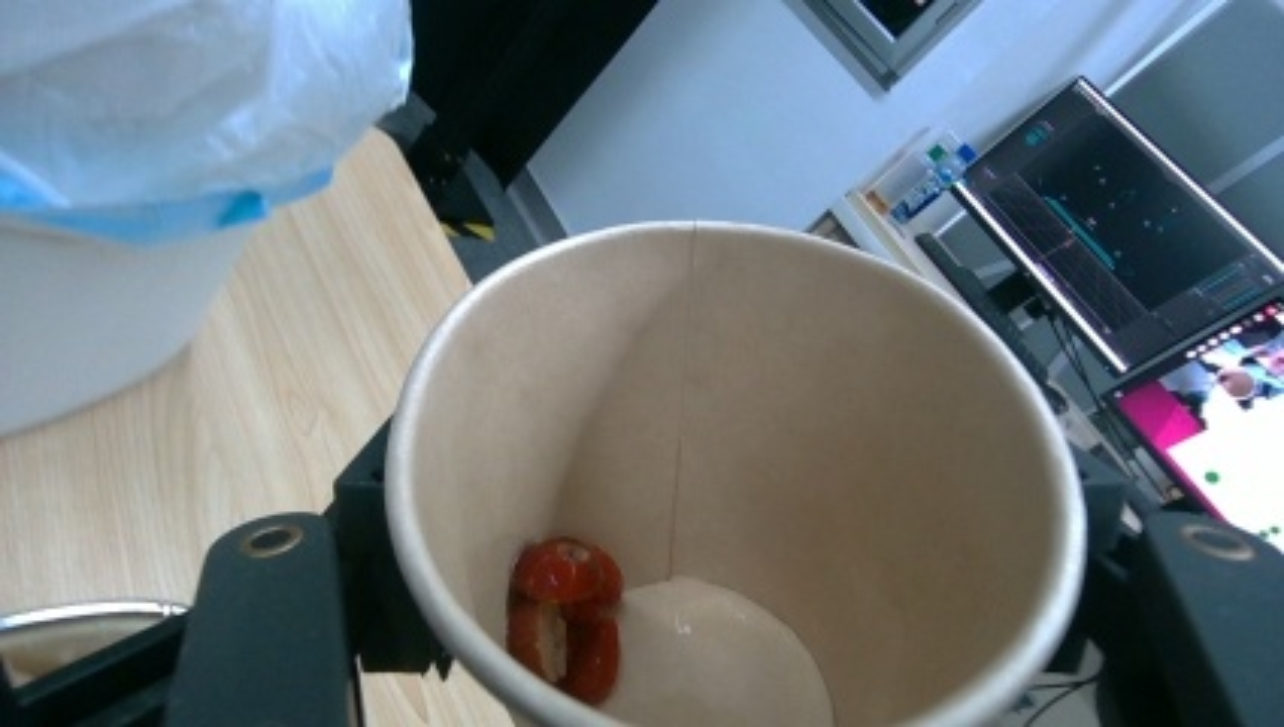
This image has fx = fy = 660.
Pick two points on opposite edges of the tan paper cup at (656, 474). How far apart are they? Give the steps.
True size ≈ 7.0 cm
Endpoints: (389, 474), (1073, 474)
Size in pixels = 1073 − 389 = 684 px
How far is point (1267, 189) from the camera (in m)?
1.54
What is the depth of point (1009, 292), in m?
1.65
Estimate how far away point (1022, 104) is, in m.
1.45
